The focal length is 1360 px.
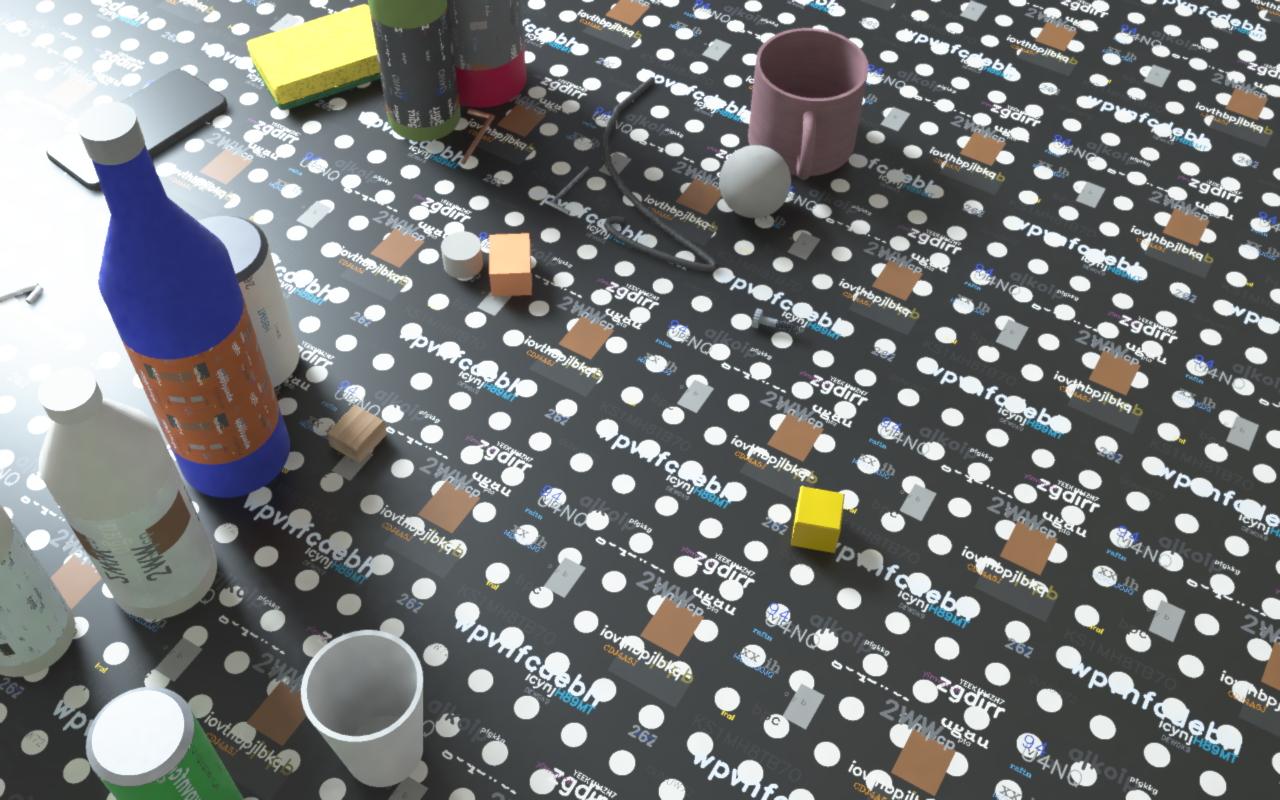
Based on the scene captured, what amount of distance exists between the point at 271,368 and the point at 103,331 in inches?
5.93

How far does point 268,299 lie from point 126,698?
1.035 feet

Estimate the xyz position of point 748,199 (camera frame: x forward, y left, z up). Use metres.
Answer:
(1.056, -0.084, 0.156)

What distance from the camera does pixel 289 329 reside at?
37.96 inches

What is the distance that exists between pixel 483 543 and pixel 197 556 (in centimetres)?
18.1

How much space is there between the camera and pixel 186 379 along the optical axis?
2.696 ft

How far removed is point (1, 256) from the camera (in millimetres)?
1056

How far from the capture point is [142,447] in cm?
76.9

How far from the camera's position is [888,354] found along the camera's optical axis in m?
1.01

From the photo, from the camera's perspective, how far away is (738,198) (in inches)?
41.70

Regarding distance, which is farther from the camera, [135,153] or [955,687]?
[955,687]

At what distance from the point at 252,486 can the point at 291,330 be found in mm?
119

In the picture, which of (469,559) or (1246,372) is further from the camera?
(1246,372)

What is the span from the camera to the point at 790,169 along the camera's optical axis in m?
1.12

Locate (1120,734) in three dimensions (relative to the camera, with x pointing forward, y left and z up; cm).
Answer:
(83.2, -29.4, -20.5)

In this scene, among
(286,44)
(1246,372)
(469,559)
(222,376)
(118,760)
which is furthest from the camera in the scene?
(286,44)

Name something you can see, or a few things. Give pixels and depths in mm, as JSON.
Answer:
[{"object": "mug", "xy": [802, 121], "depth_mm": 1077}, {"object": "sponge", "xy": [317, 57], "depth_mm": 1165}]

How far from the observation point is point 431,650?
859mm
